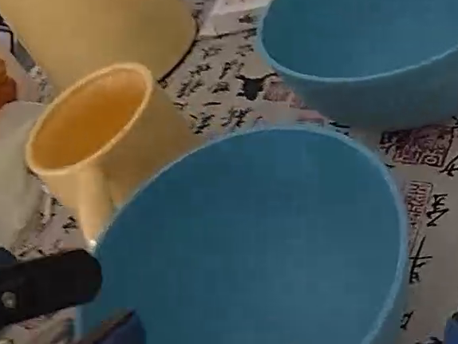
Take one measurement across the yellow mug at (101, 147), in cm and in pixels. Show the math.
Real size: about 8.5 cm
Edges: (50, 189), (167, 95)
Size in the image = sqrt((167 - 50)^2 + (189 - 95)^2) = 150 px
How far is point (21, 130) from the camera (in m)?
0.453
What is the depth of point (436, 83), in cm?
27.4
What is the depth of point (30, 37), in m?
0.438
